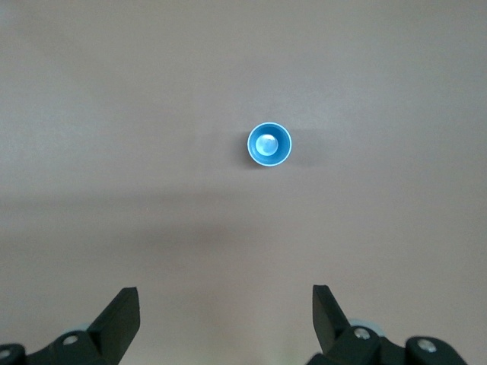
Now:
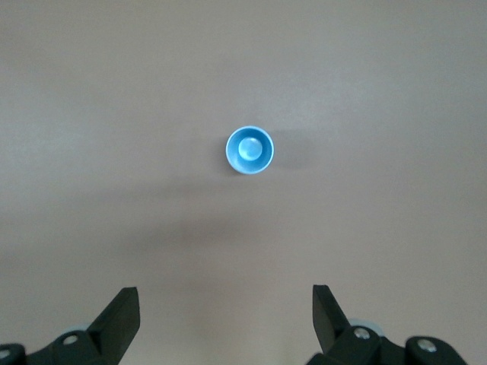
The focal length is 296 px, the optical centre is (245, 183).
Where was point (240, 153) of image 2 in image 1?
[257, 149]
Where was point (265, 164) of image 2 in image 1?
[283, 158]
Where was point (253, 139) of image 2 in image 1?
[270, 136]
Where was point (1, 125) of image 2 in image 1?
[34, 110]
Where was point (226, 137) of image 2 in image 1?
[246, 132]
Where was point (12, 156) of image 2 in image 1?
[41, 139]
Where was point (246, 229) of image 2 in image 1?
[258, 220]
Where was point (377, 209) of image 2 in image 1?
[382, 208]
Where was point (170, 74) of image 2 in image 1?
[196, 71]
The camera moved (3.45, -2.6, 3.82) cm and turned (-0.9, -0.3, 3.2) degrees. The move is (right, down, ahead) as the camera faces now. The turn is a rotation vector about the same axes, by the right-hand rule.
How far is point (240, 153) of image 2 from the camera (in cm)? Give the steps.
In image 1: (257, 149)
Lens distortion: small
With the camera's turn undone = (257, 149) rotated by (0.9, 0.3, -3.2) degrees = (257, 144)
Disparity in x = 257 - 240 = 17 px
Pixels from centre = 257 - 245 = 12 px
Depth = (focal length * move right - pixels from centre * move ahead) / disparity = (296 * 3.45 - 12 * 3.82) / 17 = (1021.2 - 45.84) / 17 = 975.36 / 17 = 57.4 cm
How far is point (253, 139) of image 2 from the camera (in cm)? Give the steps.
In image 1: (270, 136)
Lens distortion: small
With the camera's turn undone = (270, 136) rotated by (0.9, 0.3, -3.2) degrees = (269, 130)
Disparity in x = 269 - 253 = 16 px
Pixels from centre = 269 - 245 = 24 px
Depth = (focal length * move right - pixels from centre * move ahead) / disparity = (296 * 3.45 - 24 * 3.82) / 16 = (1021.2 - 91.68) / 16 = 929.52 / 16 = 58.1 cm
